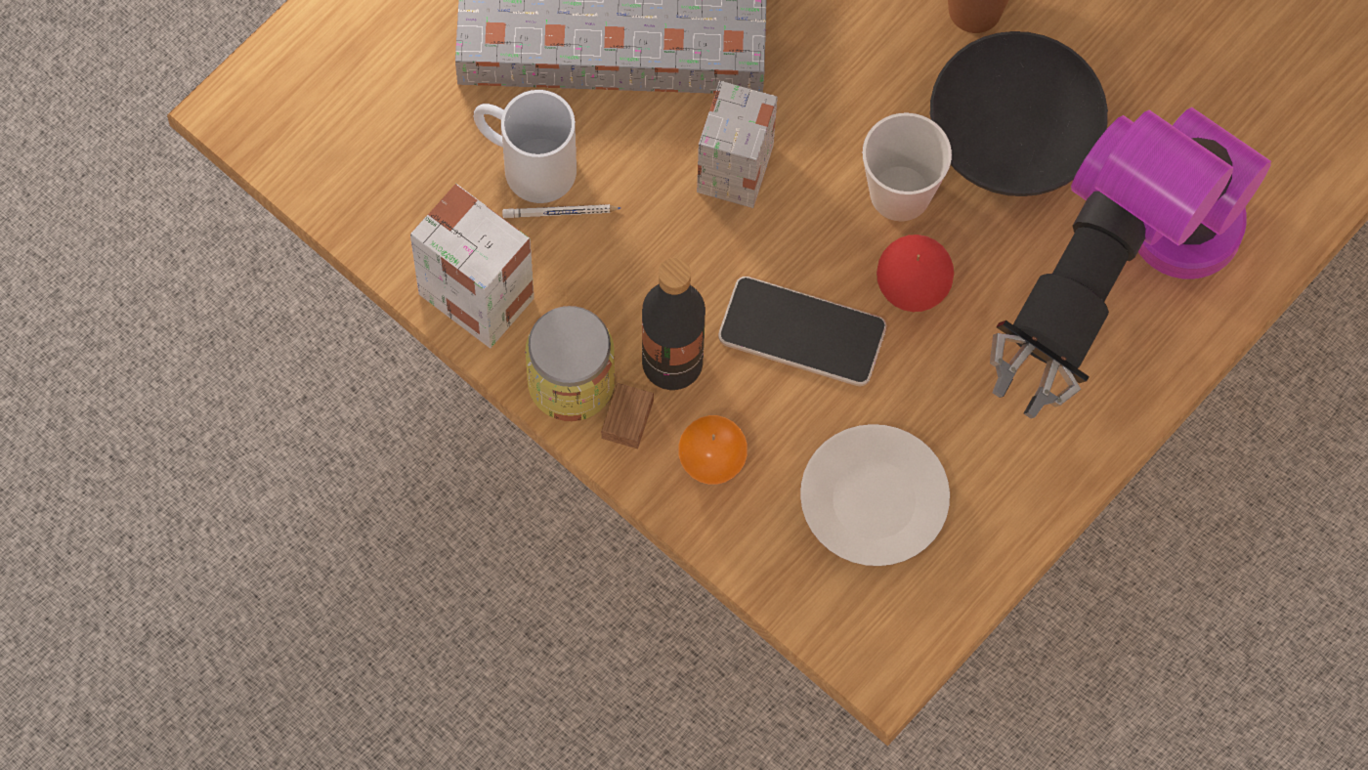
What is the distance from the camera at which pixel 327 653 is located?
4.27 m

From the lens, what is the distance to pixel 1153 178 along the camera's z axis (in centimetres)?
340.0

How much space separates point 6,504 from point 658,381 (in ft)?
3.22

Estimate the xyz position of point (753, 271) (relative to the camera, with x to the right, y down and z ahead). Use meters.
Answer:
(0.069, -0.113, 3.758)

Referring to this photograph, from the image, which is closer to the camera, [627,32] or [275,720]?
[627,32]

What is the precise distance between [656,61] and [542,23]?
12.0 cm

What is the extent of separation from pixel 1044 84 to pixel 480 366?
2.092ft

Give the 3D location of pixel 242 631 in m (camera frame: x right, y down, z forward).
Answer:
(-0.496, 0.278, 4.273)

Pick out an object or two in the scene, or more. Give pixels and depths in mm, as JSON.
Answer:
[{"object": "box", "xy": [736, 144], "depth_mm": 3677}, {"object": "mug", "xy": [534, 144], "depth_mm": 3799}]

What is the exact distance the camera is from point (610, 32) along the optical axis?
3786 mm

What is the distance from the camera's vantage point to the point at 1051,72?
381.5 centimetres

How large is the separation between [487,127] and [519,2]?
135 mm

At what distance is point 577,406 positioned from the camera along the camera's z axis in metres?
3.66

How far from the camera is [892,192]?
368.7 centimetres

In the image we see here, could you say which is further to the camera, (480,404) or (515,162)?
(480,404)

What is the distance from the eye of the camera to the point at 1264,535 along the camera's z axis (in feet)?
14.20

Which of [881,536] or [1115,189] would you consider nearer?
[1115,189]

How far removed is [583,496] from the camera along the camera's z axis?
4334mm
